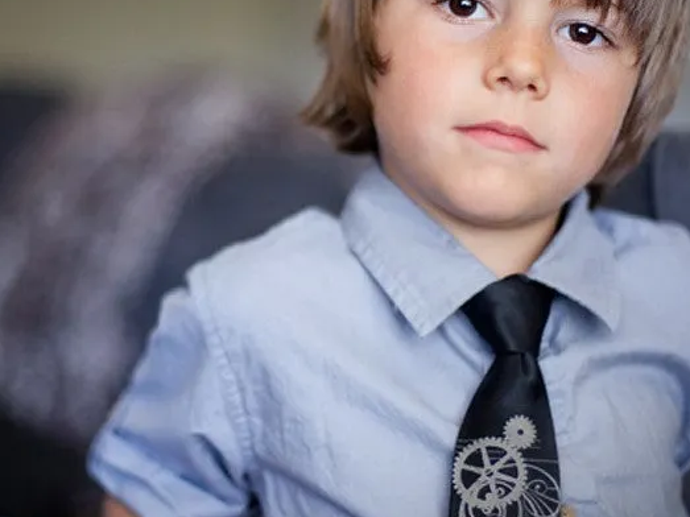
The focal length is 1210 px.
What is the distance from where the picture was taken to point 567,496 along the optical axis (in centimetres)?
70

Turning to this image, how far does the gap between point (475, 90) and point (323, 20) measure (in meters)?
0.18

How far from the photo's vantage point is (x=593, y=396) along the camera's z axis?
2.40 ft

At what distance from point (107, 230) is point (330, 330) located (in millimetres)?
790

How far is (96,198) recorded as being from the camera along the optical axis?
1509 millimetres

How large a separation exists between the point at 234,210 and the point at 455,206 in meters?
0.62

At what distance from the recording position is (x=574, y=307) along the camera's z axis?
2.48ft

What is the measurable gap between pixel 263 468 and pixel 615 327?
0.23m

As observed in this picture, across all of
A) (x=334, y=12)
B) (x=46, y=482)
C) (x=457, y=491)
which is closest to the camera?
(x=457, y=491)

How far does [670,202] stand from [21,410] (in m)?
0.88

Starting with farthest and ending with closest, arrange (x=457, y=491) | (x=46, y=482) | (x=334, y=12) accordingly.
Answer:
(x=46, y=482), (x=334, y=12), (x=457, y=491)

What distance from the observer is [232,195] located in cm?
132

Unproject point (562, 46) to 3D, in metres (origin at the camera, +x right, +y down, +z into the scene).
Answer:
(0.12, -0.12, 0.69)

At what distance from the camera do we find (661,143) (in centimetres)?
91

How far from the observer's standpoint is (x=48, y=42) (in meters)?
3.02

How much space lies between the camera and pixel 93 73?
3020 millimetres

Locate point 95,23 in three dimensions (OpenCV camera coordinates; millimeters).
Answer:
(-634, -599, 3028)

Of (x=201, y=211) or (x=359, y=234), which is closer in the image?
(x=359, y=234)

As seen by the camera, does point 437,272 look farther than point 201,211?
No

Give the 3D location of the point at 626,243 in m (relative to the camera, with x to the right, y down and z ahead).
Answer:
(0.19, -0.01, 0.83)

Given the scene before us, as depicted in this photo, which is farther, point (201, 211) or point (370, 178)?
point (201, 211)

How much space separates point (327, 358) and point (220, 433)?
79 mm

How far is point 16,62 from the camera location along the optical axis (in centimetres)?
305
